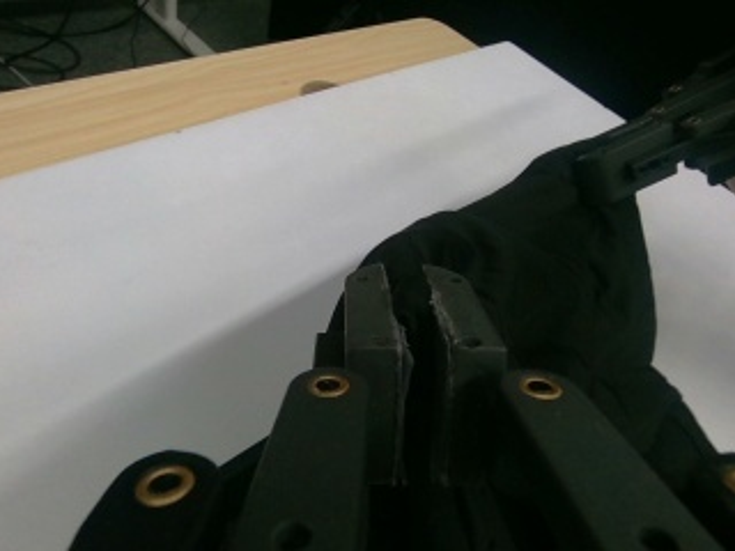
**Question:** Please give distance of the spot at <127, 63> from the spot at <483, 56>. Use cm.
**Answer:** approx 130.1 cm

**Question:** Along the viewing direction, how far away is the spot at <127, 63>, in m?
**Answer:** 1.426 m or so.

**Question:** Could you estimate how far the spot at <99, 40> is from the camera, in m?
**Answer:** The camera is 1.460 m from the spot at <99, 40>.

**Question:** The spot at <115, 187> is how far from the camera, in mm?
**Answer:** Depth: 256 mm.

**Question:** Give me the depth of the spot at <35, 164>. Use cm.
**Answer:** Looks like 27.7 cm.

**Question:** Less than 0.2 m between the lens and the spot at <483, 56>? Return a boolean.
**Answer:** False

